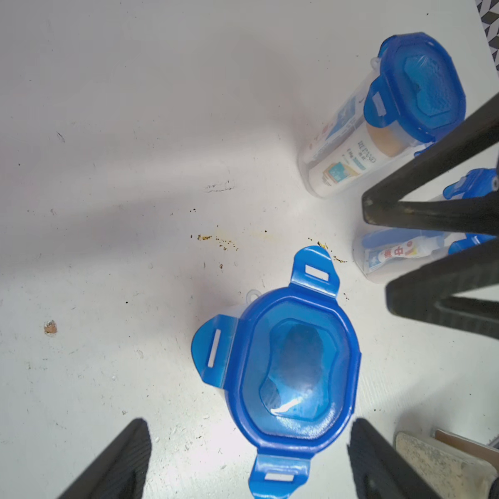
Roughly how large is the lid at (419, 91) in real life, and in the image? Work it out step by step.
True span ≈ 8.0 cm
Opposite edges: (408, 133), (434, 39)
Apparent span = √((434 − 408)² + (133 − 39)²) = 98 px
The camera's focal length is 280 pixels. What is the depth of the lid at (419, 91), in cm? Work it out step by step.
Distance = focal length × true span / apparent span = 280 × 8.0 / 98 = 22.9 cm
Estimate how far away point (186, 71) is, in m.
0.319
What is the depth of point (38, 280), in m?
0.244
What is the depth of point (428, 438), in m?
0.334
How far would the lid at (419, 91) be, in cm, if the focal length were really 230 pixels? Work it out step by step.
Distance = focal length × true span / apparent span = 230 × 8.0 / 98 = 18.8 cm
